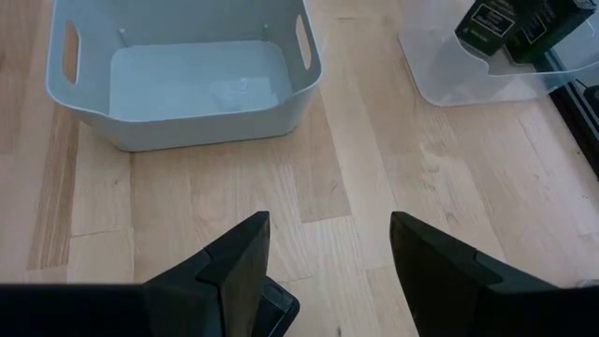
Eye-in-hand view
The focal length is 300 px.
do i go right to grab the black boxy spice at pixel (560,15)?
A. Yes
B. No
A. Yes
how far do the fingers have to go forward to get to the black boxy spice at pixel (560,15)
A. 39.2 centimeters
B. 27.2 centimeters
B. 27.2 centimeters
